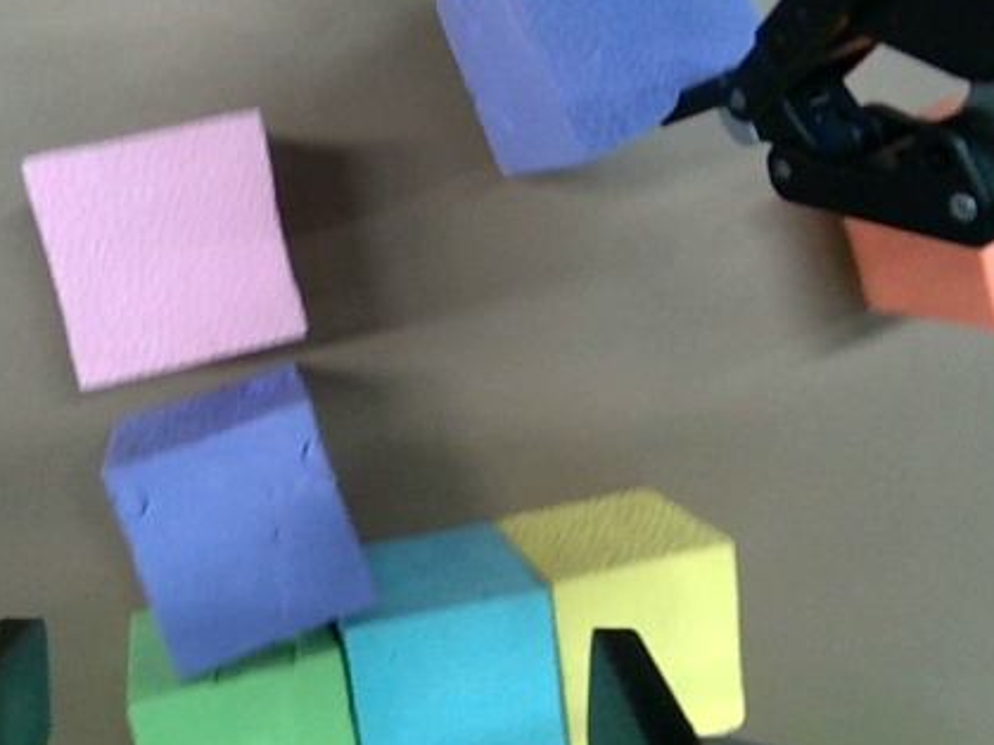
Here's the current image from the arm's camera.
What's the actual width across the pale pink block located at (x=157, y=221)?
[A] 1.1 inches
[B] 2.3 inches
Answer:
B
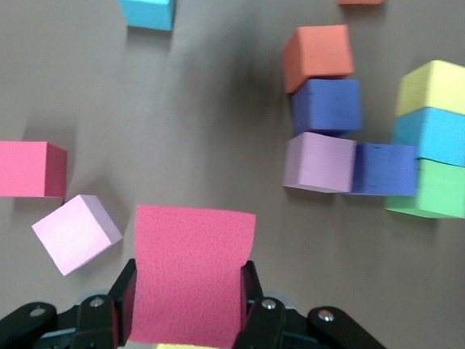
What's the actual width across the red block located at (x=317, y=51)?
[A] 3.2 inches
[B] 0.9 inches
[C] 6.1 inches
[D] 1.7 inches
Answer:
A
